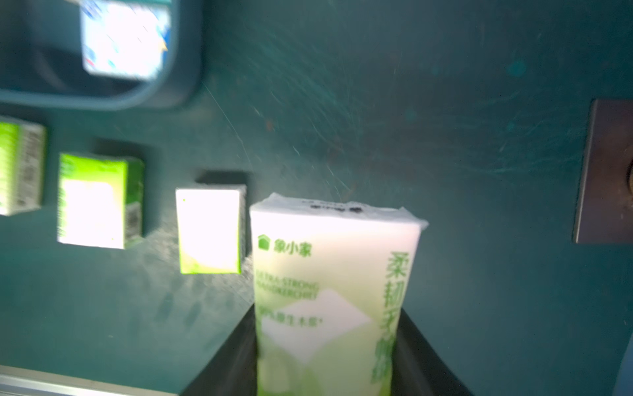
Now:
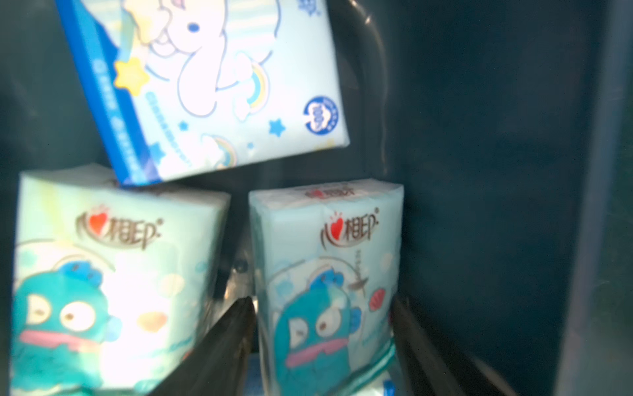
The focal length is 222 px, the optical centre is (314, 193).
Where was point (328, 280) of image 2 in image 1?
out of view
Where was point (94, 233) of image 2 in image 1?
out of view
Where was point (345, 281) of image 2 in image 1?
out of view
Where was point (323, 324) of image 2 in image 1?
out of view
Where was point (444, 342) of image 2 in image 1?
moved
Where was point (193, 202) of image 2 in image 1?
out of view
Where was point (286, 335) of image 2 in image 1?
out of view
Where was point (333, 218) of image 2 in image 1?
out of view
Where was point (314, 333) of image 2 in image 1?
out of view
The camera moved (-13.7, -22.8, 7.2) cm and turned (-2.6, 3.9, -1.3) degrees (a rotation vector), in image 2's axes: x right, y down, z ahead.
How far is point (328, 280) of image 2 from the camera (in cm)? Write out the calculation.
Match in image 1: out of view, so can't triangulate
Depth by eye: about 6.9 cm
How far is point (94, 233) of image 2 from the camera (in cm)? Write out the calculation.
Match in image 1: out of view, so can't triangulate
Depth by eye: about 6.0 cm
